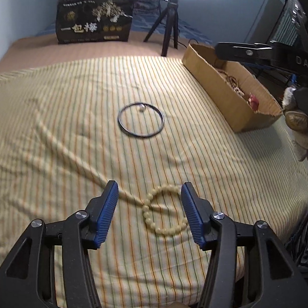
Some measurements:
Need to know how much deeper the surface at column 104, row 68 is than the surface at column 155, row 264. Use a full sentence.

The surface at column 104, row 68 is more remote from the camera than the surface at column 155, row 264 by 14.5 cm.

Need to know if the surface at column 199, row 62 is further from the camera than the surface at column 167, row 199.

yes

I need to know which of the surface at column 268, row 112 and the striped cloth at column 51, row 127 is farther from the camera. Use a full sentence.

Out of the surface at column 268, row 112 and the striped cloth at column 51, row 127, the one further from the camera is the surface at column 268, row 112.

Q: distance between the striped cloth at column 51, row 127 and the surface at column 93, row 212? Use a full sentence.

The estimated distance from the surface at column 93, row 212 to the striped cloth at column 51, row 127 is 17.4 cm.

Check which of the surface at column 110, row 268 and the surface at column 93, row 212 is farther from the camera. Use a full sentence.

Between the surface at column 110, row 268 and the surface at column 93, row 212, the one lying at greater depth is the surface at column 110, row 268.

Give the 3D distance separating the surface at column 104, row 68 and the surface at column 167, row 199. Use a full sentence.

distance from the surface at column 104, row 68 to the surface at column 167, row 199 is roughly 28.4 cm

